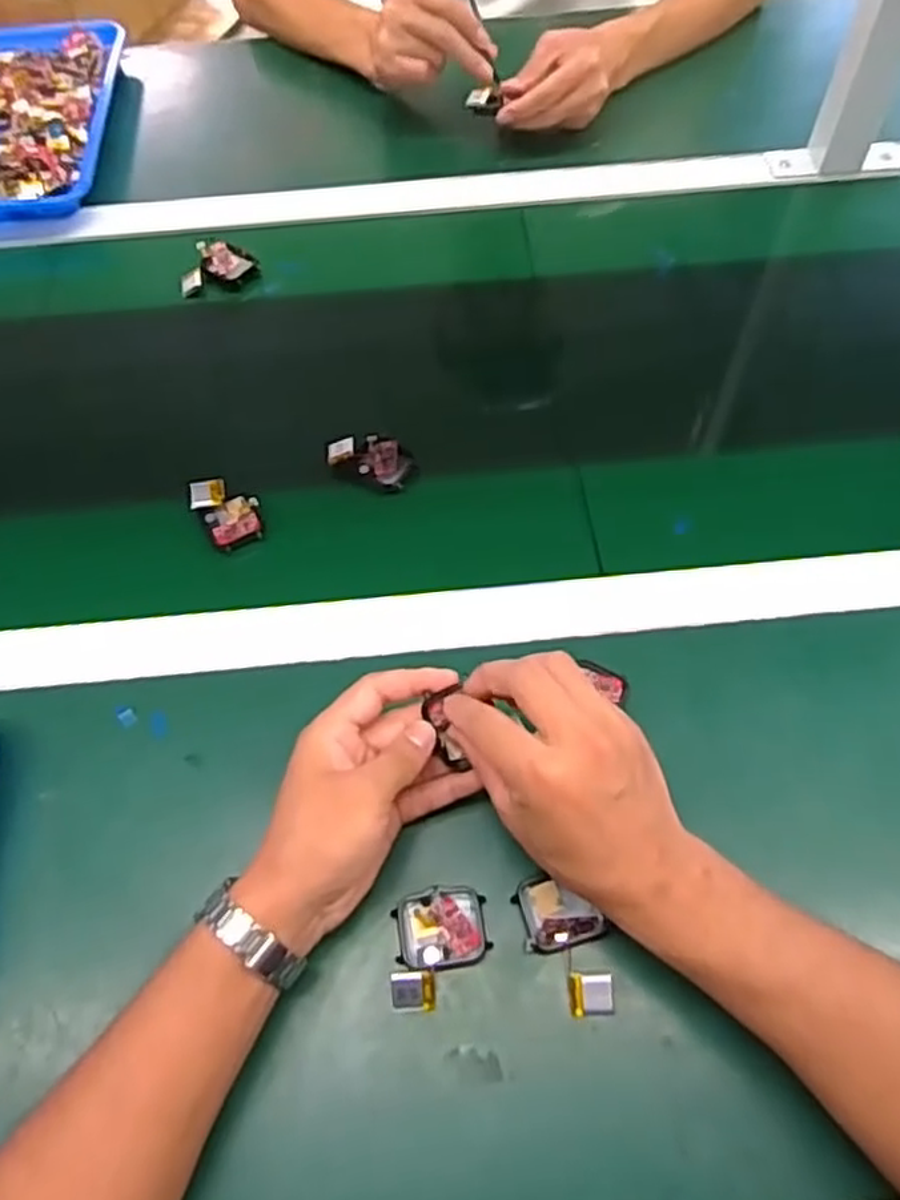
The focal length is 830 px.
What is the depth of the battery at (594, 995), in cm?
41.3
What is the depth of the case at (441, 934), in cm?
43.1
